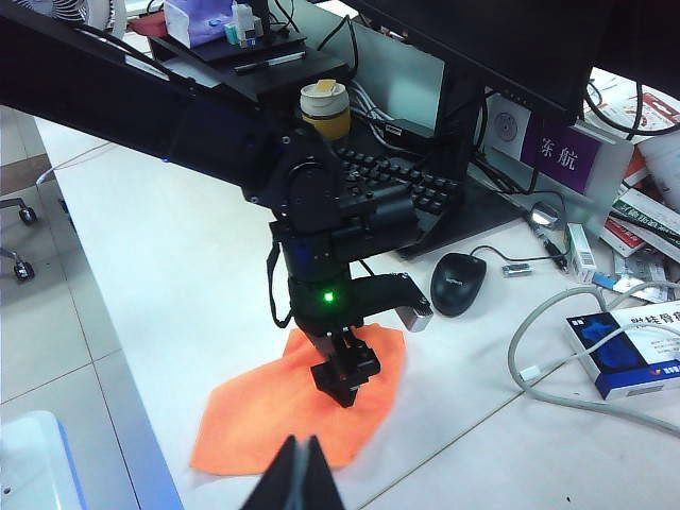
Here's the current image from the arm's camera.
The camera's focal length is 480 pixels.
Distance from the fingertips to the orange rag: 432 mm.
